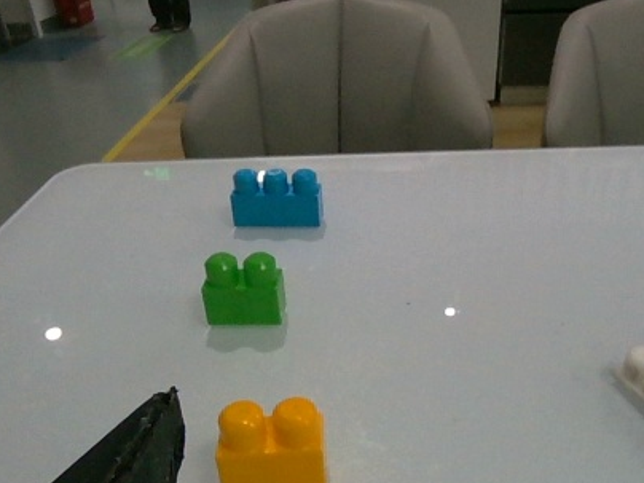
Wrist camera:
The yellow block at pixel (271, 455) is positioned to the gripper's left.
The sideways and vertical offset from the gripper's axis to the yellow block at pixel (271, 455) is 6.3 centimeters left and 22.3 centimeters down.
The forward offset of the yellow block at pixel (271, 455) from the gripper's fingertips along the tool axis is 18.6 centimeters.
